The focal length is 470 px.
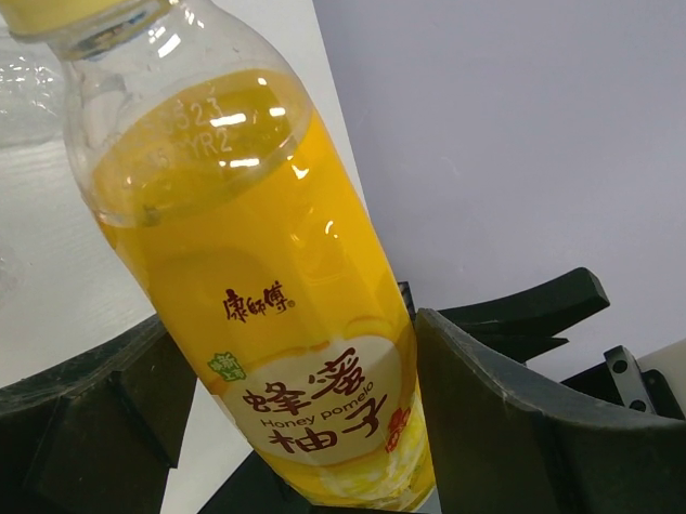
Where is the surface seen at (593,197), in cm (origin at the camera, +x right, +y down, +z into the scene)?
(33.3, -8.0, 64.1)

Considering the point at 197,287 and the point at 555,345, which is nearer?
the point at 197,287

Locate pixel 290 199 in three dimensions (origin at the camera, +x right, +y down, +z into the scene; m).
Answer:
(-0.010, -0.011, 0.090)

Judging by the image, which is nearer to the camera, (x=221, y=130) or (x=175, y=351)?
(x=221, y=130)

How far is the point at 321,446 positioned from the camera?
119 mm

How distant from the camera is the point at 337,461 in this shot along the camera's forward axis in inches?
4.86

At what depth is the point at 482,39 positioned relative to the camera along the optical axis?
0.615 m

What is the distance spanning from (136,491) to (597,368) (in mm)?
198

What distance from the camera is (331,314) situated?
102 mm

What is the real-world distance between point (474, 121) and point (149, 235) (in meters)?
0.641

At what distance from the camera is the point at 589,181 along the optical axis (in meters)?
0.634

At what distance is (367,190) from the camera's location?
0.768 meters

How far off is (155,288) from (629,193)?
672mm

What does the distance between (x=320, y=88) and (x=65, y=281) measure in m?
0.431

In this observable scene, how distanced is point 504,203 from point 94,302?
555 millimetres

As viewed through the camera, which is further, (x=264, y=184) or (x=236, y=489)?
(x=236, y=489)

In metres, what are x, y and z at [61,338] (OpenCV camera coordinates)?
(-0.200, 0.058, 0.322)

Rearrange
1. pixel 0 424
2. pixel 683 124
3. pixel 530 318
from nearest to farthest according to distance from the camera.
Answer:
pixel 0 424 < pixel 530 318 < pixel 683 124

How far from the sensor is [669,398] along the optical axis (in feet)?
0.615

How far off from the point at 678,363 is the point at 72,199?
0.375 m

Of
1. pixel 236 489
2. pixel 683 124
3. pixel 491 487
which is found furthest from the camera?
pixel 683 124

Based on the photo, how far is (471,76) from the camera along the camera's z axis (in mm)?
638

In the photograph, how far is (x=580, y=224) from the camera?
2.170ft
